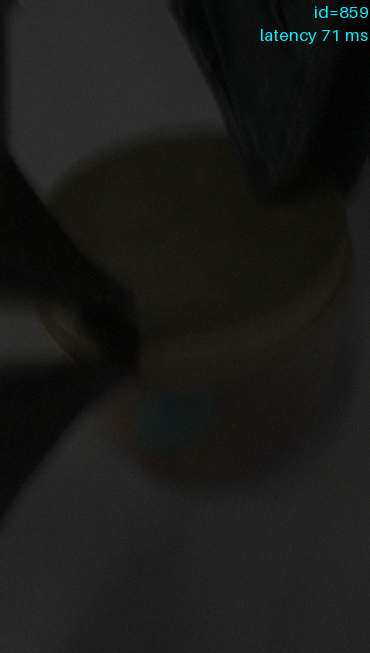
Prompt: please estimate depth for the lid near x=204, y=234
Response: Somewhere near 163 mm.

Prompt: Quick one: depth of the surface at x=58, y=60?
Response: 361 mm, roughly.

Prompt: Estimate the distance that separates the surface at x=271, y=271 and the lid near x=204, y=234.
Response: Just about 21 mm.

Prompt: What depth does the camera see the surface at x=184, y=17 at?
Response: The surface at x=184, y=17 sits about 175 mm away.

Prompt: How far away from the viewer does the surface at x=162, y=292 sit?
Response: Depth: 154 mm.

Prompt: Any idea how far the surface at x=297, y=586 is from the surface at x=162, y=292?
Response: That's roughly 85 mm.

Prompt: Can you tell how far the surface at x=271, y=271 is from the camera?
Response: 153 mm or so.

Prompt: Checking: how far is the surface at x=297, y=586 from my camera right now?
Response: I'd say 171 mm.

